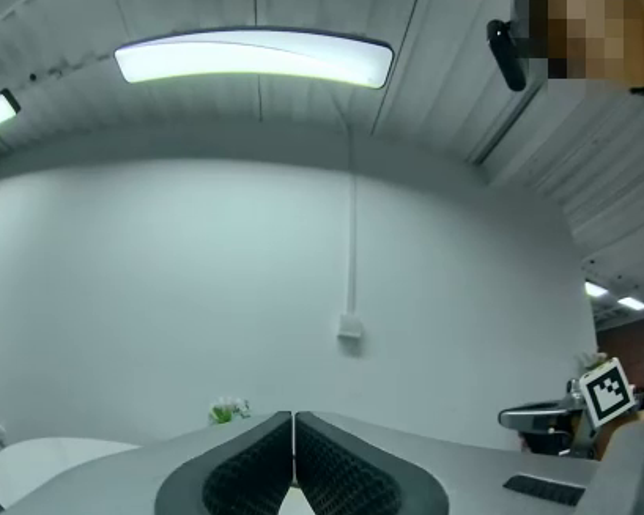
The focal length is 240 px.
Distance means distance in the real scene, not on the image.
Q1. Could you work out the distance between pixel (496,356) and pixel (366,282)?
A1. 30.2 inches

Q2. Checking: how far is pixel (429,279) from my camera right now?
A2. 43.8 inches

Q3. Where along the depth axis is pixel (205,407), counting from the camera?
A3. 27.8 inches

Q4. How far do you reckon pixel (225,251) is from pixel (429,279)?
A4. 37.5 inches

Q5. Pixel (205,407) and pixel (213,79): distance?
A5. 68.0 inches

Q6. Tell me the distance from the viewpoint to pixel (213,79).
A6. 47.2 inches

